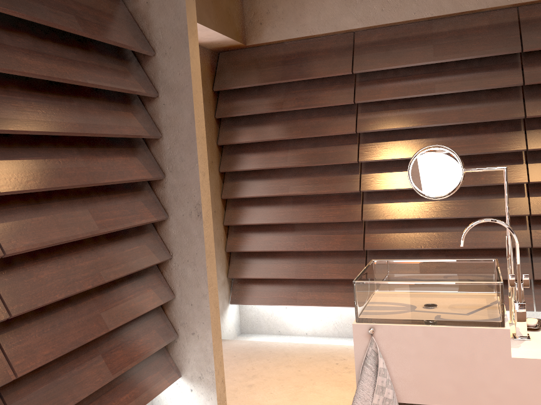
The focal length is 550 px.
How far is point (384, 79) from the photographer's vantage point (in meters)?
3.52

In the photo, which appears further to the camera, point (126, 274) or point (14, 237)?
point (126, 274)

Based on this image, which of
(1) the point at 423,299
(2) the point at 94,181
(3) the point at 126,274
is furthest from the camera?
(3) the point at 126,274

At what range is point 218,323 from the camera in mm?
2646

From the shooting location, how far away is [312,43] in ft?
12.2

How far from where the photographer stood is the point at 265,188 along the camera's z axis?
3.81 metres

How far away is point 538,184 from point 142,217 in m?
2.33

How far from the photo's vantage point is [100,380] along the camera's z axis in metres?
2.08

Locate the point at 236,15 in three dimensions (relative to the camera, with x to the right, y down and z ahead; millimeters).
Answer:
(-226, -1252, 3679)

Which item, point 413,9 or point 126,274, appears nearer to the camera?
point 126,274

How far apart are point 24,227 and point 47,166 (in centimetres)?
24

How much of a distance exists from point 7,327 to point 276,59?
8.49 feet

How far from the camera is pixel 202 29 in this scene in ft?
10.7

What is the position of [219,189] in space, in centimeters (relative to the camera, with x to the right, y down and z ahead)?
(-36, -9, 389)

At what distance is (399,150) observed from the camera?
3486mm

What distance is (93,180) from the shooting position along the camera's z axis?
6.84 ft

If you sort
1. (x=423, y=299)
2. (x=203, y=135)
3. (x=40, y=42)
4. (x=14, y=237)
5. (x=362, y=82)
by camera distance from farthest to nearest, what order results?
(x=362, y=82)
(x=203, y=135)
(x=40, y=42)
(x=14, y=237)
(x=423, y=299)

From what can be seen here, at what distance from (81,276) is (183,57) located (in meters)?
1.08

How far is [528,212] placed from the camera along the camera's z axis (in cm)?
326

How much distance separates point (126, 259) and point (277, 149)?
174 centimetres

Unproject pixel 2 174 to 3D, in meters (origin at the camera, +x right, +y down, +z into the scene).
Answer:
(-0.83, -0.09, 1.71)

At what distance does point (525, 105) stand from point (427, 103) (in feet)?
1.85

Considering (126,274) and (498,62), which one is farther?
(498,62)
